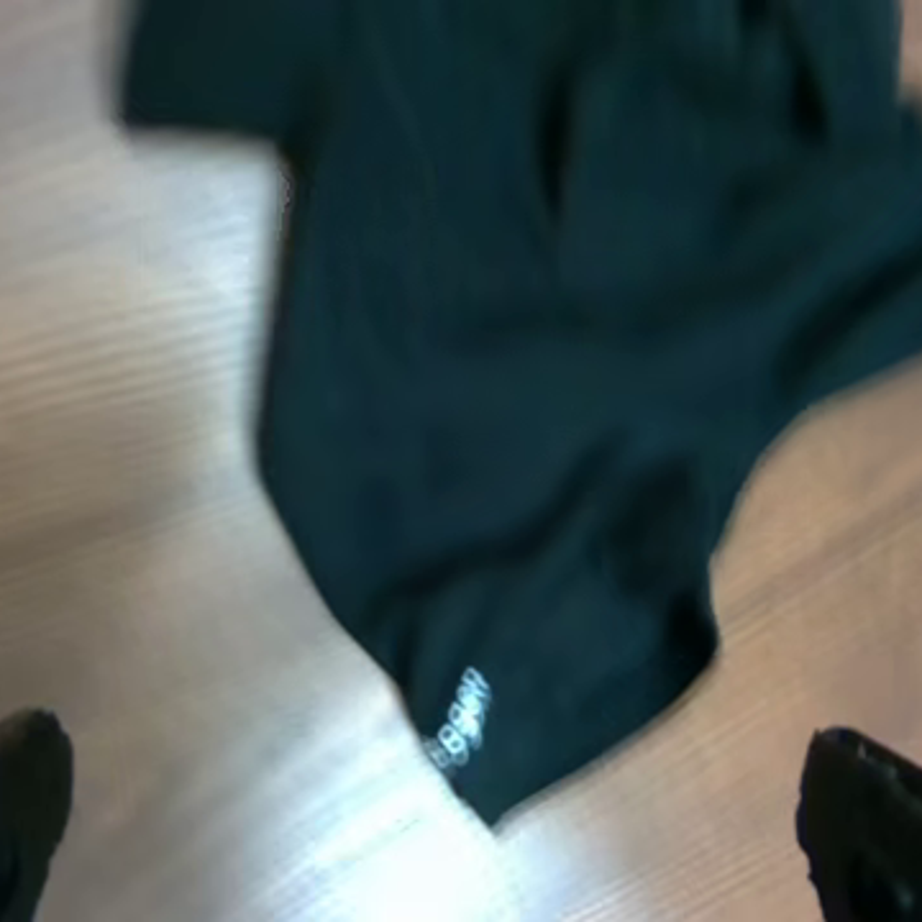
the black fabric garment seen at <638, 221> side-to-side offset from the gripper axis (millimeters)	73 to the right
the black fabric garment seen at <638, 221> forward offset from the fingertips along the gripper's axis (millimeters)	244
